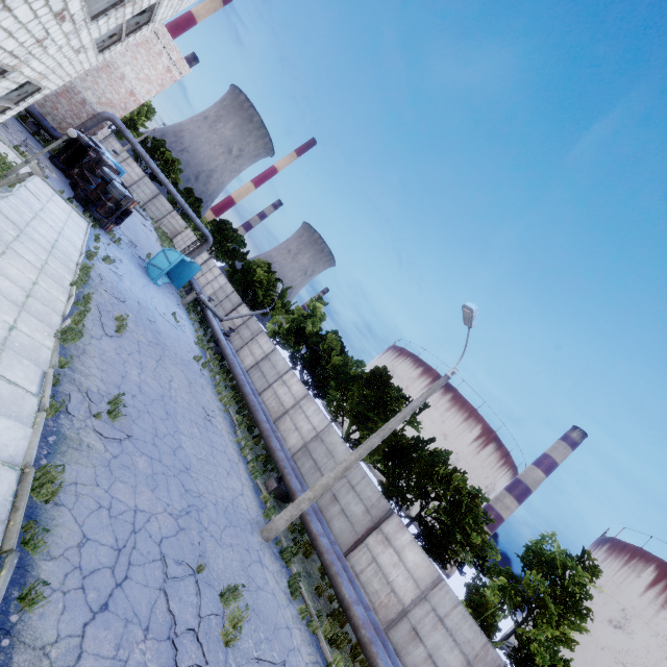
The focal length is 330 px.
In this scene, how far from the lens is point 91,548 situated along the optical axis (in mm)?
5719

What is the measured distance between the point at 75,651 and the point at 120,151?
56.4 m

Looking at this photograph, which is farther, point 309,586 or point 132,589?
point 309,586

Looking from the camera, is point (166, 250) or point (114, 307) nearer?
point (114, 307)

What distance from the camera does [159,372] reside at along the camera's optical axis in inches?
531

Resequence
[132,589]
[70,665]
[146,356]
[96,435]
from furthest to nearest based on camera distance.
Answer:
[146,356], [96,435], [132,589], [70,665]

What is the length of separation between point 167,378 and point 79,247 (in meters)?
7.97

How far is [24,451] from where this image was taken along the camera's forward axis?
5840 mm

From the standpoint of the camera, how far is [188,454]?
10820 mm

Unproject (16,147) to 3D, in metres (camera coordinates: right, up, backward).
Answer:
(-17.02, 9.98, -17.89)

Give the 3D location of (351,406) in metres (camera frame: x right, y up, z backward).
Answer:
(1.12, -4.50, -20.42)

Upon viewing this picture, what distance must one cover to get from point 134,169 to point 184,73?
2715 cm

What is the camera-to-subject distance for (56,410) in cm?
697

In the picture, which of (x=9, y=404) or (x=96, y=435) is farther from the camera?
(x=96, y=435)

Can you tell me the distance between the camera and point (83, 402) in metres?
8.18

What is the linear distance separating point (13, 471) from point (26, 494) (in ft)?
1.87

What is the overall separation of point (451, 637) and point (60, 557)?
12.5m

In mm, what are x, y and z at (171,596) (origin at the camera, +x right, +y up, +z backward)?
(-3115, -5058, -6410)

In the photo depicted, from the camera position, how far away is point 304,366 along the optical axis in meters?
31.9

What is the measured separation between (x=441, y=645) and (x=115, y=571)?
11407mm

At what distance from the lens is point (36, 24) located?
560 cm

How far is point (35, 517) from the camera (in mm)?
5285

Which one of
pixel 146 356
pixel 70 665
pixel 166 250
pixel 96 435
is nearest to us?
pixel 70 665
